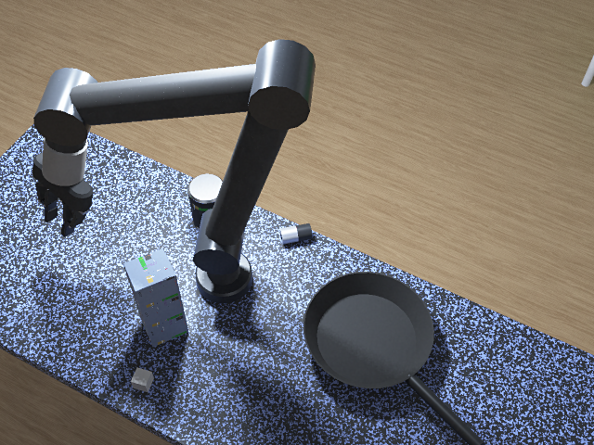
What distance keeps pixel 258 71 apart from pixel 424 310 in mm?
610

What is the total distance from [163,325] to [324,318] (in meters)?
0.302

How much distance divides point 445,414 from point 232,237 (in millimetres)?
471

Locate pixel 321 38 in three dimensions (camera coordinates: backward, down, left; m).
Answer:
(-2.832, -0.689, -0.092)

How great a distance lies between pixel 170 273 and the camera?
126.0cm

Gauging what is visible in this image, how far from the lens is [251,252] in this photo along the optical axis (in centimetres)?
153.1

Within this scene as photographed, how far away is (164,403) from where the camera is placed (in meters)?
1.343

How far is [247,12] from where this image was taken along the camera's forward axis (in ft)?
9.552

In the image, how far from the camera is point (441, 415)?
1283 mm

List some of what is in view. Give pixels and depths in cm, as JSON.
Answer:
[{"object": "battery", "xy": [296, 234], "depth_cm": 152.3}, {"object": "pan", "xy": [375, 337], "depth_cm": 142.0}]

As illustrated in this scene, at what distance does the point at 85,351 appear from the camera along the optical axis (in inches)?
55.09

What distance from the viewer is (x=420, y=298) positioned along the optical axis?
1.423 m

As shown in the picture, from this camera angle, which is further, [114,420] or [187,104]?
[114,420]

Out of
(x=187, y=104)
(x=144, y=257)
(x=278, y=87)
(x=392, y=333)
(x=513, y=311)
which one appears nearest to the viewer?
(x=278, y=87)

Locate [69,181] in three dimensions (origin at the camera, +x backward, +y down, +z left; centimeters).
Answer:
(-127.2, -6.9, 38.3)

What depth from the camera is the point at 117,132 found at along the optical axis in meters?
2.546

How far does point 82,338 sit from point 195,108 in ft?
1.865

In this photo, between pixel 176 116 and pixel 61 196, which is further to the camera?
pixel 61 196
